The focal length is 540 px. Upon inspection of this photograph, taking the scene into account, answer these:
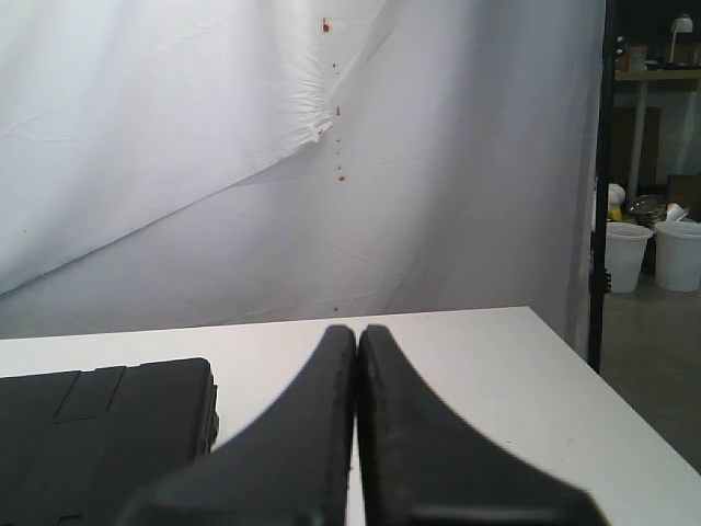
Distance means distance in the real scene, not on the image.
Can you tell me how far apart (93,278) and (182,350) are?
0.433m

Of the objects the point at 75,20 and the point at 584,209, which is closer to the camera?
the point at 75,20

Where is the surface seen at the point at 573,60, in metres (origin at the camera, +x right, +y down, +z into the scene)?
(0.405, -0.328, 0.986)

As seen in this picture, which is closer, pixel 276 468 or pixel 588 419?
pixel 276 468

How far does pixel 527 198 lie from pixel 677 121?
3167mm

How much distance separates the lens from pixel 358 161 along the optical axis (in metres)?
1.009

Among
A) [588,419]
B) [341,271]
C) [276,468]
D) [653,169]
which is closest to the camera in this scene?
[276,468]

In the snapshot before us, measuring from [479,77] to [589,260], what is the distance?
1.367ft

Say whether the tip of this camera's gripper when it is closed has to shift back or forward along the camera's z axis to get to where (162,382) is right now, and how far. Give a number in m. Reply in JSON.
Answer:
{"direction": "forward", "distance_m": 0.350}

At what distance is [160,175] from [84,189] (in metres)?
0.129

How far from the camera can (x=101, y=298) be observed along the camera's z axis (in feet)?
3.320

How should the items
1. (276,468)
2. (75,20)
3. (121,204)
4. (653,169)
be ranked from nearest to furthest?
(276,468) → (75,20) → (121,204) → (653,169)

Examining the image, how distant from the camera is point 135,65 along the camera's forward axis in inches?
35.45

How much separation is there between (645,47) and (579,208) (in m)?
3.009

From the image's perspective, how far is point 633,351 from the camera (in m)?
2.282

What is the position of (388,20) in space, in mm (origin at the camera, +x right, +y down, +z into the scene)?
(67, -388, 950)

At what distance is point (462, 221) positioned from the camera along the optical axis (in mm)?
1058

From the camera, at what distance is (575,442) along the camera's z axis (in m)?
0.485

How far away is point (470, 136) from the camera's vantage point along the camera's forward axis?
101.5 centimetres

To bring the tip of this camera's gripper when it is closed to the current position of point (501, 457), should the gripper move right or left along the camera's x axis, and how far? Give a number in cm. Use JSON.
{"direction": "right", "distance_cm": 1.7}

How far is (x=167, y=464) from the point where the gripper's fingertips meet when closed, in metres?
0.304

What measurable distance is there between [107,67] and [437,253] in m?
0.674

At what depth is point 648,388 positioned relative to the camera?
2011 millimetres

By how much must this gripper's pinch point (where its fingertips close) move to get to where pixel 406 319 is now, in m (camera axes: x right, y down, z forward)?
(0.076, 0.072, 0.615)

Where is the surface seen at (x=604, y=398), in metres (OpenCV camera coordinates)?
(0.257, 0.158, 0.550)

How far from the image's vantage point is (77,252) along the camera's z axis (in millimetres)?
978

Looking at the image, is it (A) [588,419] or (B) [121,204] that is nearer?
(A) [588,419]
